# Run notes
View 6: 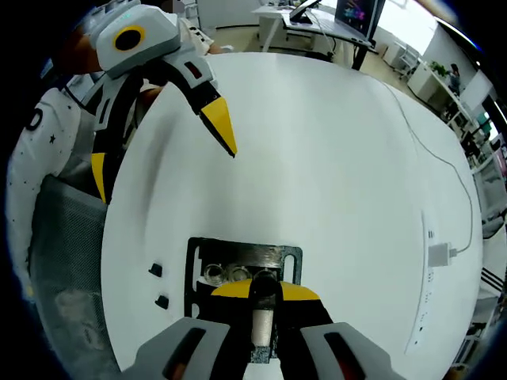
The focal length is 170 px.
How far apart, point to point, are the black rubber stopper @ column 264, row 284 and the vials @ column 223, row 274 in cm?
About 4.2 cm apart.
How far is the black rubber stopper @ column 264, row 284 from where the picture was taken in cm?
Its depth is about 11.8 cm.
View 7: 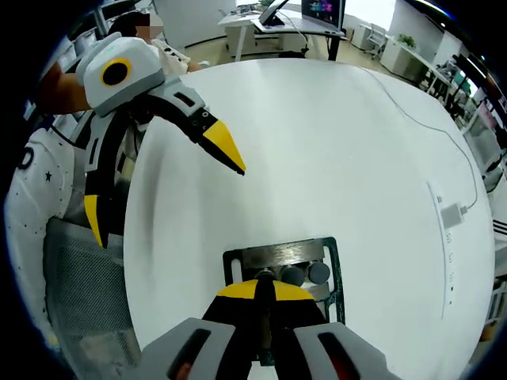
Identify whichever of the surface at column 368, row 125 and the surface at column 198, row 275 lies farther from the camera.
The surface at column 368, row 125, it's more distant.
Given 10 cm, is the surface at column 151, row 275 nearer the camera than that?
No.
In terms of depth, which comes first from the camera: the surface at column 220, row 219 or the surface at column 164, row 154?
The surface at column 220, row 219 is nearer the lens.
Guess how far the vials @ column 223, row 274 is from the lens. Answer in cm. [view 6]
About 13.9 cm.
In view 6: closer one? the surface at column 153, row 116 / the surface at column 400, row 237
The surface at column 400, row 237 is closer.
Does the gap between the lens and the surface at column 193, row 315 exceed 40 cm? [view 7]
No.
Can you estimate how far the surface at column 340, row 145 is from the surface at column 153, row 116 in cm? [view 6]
Estimated: 35.8 cm.
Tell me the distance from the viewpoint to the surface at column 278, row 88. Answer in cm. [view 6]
Depth: 28.0 cm.
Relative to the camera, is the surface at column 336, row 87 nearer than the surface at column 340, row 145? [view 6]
No.
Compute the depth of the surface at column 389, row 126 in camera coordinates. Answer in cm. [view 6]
I'd say 26.5 cm.
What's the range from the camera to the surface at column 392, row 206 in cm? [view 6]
Roughly 21.2 cm from the viewpoint.
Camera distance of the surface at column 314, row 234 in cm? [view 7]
Around 19.9 cm.
